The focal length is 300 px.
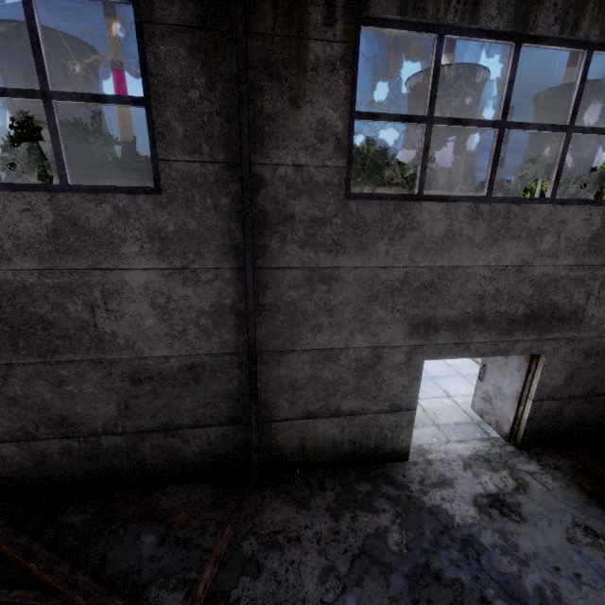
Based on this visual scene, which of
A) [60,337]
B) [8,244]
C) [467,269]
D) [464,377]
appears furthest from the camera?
[464,377]

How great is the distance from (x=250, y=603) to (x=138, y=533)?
1.99 metres

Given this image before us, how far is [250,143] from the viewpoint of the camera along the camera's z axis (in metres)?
3.84

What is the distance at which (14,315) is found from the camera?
407 cm

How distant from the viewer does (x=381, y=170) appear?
25.2m

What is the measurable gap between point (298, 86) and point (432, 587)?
662cm

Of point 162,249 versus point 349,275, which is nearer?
point 162,249

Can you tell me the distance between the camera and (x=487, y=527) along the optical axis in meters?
4.72

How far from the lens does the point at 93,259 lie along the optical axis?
13.1 feet

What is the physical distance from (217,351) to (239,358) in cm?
35

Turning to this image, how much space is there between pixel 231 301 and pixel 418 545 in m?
4.52

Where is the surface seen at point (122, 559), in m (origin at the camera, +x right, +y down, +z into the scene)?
(-2.50, 3.56, 4.20)

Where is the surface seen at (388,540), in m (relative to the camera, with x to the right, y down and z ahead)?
(1.29, 3.54, 4.50)

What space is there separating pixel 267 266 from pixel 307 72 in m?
2.45

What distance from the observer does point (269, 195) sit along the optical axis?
4.06 m

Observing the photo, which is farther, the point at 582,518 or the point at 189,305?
the point at 582,518

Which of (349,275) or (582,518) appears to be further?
(582,518)

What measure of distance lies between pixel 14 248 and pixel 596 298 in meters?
8.99

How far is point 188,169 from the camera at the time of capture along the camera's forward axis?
12.6ft

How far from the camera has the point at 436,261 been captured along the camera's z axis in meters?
4.70

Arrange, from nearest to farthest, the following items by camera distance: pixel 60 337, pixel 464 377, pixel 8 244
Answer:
pixel 8 244 < pixel 60 337 < pixel 464 377

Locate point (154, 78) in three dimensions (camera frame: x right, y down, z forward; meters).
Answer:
(-1.71, -2.59, 3.50)

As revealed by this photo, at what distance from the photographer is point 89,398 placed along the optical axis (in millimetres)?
4586
